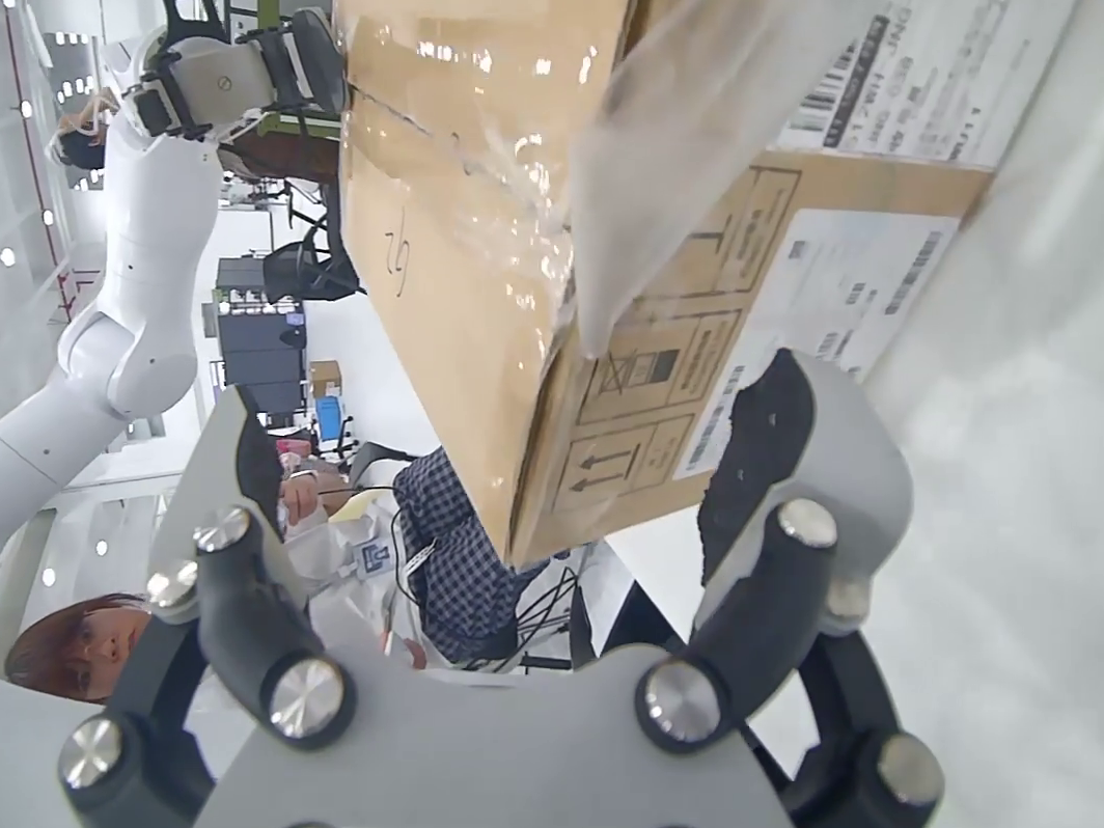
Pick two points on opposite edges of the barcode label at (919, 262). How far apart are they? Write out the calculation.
Real size: about 3.3 cm
Endpoints: (889, 316), (938, 231)
Apparent size = sqrt((938 - 889)^2 + (316 - 231)^2) = 98 px
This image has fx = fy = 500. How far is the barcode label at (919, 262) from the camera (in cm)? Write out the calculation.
Distance from the camera = focal length * real size / apparent size = 500 * 3.3 / 98 = 16.8 cm
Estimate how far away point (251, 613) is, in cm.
6.6
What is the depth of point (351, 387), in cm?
438.1
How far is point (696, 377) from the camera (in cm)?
14.9
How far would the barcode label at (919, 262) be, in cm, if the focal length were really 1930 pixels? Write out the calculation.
Distance from the camera = focal length * real size / apparent size = 1930 * 3.3 / 98 = 65.0 cm
